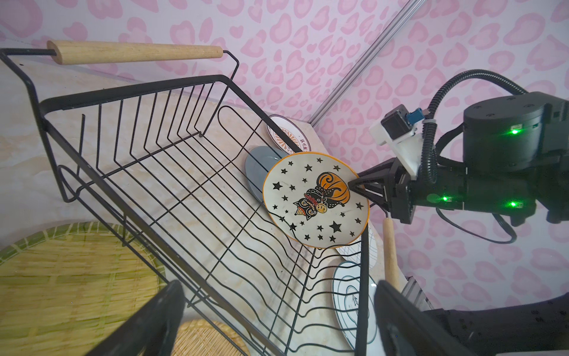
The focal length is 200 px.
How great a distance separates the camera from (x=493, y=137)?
0.21m

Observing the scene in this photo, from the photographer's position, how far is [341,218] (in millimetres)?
390

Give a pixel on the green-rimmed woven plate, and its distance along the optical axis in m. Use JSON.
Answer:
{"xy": [77, 277], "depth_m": 0.241}

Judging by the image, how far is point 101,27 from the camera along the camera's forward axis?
395 millimetres

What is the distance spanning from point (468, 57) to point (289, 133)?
592 mm

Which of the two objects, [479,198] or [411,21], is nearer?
[479,198]

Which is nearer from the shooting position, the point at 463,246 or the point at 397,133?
the point at 397,133

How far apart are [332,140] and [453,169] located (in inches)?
27.75

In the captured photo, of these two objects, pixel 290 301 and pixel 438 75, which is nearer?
pixel 290 301

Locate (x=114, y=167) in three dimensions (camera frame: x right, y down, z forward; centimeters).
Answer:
(-28.0, -1.7, 34.3)

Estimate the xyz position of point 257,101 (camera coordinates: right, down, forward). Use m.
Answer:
(-0.071, -0.265, 0.740)

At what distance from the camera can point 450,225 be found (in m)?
0.65

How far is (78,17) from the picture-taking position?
1.219 ft

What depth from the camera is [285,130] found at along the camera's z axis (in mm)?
761

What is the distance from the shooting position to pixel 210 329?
0.28m

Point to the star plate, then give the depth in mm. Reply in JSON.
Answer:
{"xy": [314, 200], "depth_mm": 400}

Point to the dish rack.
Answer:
(132, 90)

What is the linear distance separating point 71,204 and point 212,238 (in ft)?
0.68

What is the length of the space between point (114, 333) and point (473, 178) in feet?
1.13

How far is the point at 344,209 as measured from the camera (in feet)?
1.25
